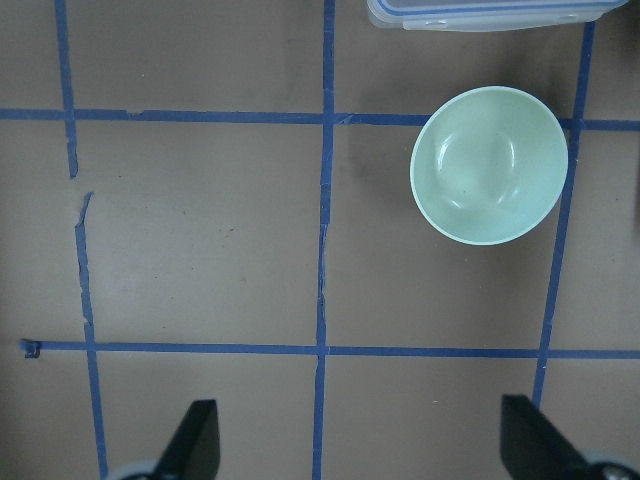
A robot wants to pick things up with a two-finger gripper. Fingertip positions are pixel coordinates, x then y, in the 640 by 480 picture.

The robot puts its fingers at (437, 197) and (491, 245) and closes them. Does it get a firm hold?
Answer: No

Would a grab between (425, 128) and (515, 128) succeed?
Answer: No

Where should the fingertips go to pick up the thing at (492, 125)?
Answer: [[468, 173], [471, 80]]

